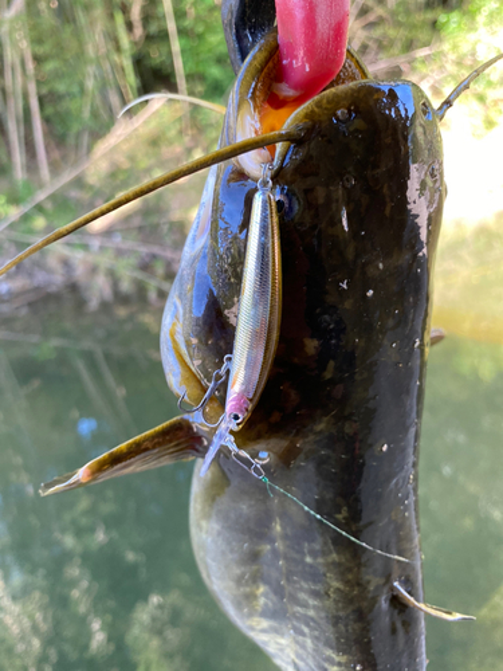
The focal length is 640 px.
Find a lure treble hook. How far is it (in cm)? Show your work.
Position in the image: (209, 391)
Opposite edges: (191, 414), (231, 354)
Size in pixels = sqrt((231 - 191)**2 + (414 - 354)**2) = 72 px
Physical size ~ 2.7 cm
Distance from the camera = focal length * physical size / size in pixels = 640 * 2.7 / 72 = 24.0 cm
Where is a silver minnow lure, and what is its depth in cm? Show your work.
Position in the image: (252, 318)
Opposite edges: (204, 474), (268, 168)
Size in pixels = sqrt((268 - 204)**2 + (474 - 168)**2) = 313 px
Physical size ~ 9.7 cm
Distance from the camera = focal length * physical size / size in pixels = 640 * 9.7 / 313 = 19.8 cm
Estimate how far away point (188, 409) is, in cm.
26.2
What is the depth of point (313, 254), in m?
0.21
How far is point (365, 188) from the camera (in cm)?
20.5
